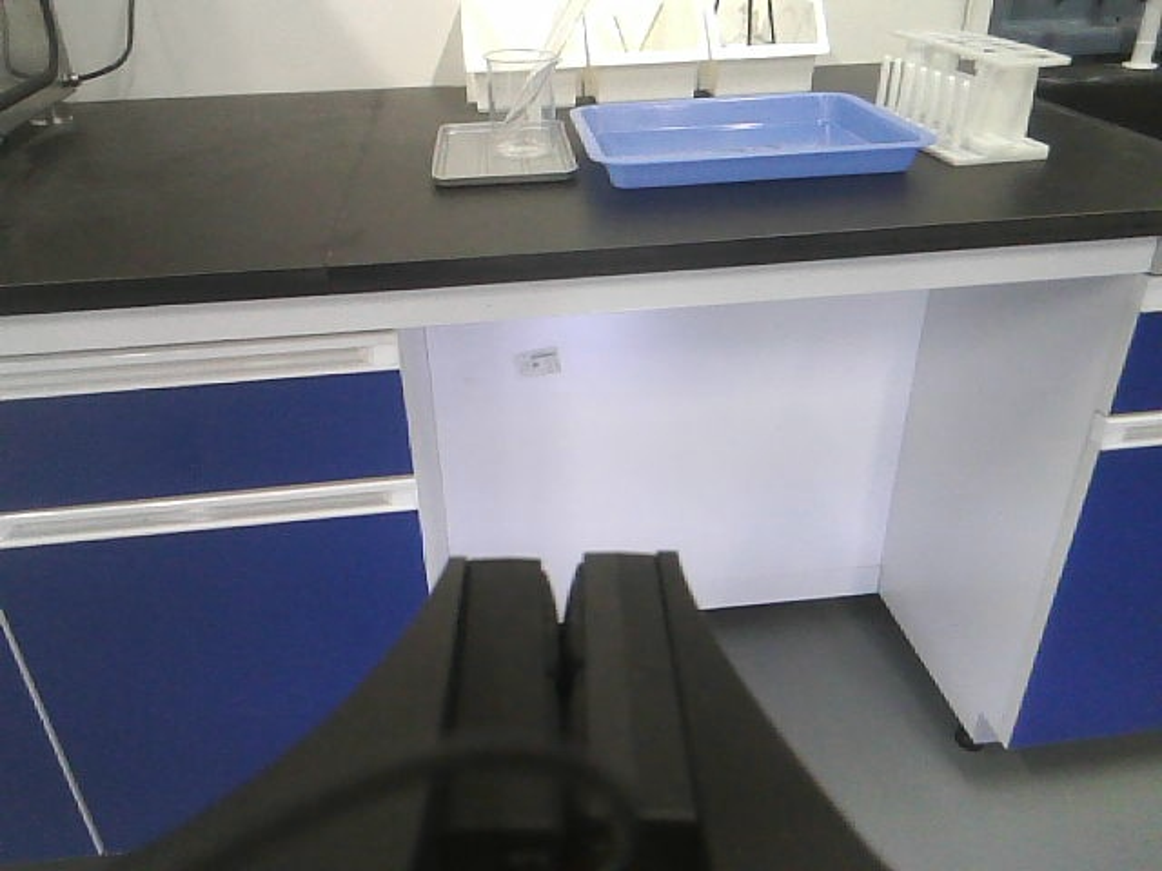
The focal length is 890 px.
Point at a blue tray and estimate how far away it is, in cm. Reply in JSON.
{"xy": [709, 140], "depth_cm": 101.7}
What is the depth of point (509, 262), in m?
0.703
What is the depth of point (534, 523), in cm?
127.8
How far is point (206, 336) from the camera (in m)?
0.718
